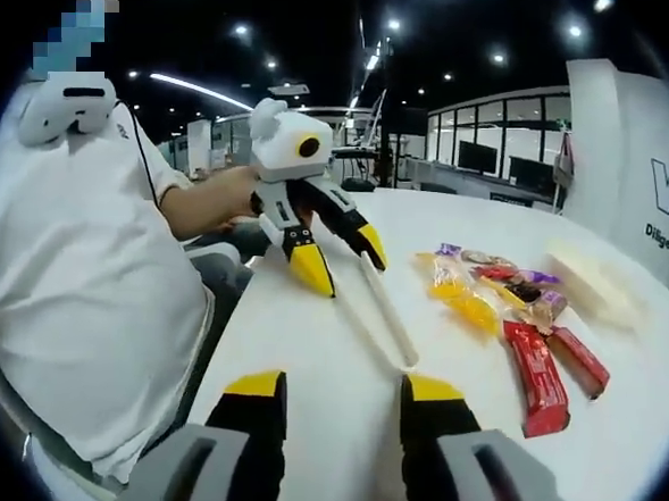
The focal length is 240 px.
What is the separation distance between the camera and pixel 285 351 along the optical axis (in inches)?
5.55

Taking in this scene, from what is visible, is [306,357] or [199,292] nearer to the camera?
[306,357]

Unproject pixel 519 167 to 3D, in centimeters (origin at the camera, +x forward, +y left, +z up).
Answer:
(248.7, -259.2, 123.7)

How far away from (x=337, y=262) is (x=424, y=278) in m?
0.09

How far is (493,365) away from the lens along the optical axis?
120 millimetres

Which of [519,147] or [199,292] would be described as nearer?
[199,292]

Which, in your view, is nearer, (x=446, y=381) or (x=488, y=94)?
(x=446, y=381)

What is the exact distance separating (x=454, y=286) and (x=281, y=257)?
18.7 cm

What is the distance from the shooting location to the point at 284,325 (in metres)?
0.16

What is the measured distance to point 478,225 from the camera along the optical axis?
1.344 ft

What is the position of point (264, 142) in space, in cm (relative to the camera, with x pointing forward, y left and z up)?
(20.7, 6.8, 10.5)

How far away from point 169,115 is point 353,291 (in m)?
6.22

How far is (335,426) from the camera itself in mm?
93

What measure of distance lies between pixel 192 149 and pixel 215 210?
622.4 cm

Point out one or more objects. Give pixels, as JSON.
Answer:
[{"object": "shallow cream container", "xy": [592, 284]}, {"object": "white shirt", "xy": [86, 267]}]

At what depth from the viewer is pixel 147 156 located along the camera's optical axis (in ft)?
0.89

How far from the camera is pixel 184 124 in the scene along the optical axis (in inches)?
177.07

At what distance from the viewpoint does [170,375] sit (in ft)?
0.55
